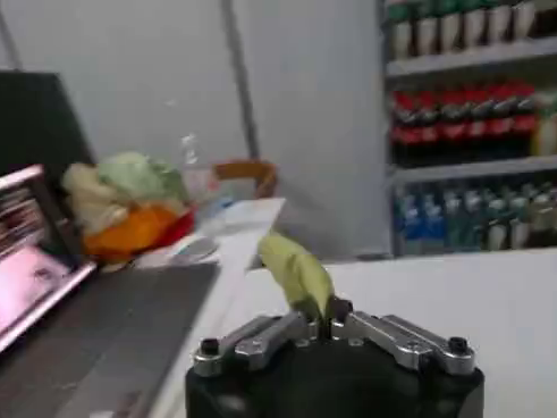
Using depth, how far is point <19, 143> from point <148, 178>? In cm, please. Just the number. 27.1
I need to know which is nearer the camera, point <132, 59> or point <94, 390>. point <94, 390>
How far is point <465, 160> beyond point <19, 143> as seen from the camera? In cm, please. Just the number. 37.8
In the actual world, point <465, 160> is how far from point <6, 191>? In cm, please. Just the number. 122.3
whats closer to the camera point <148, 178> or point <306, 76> point <148, 178>
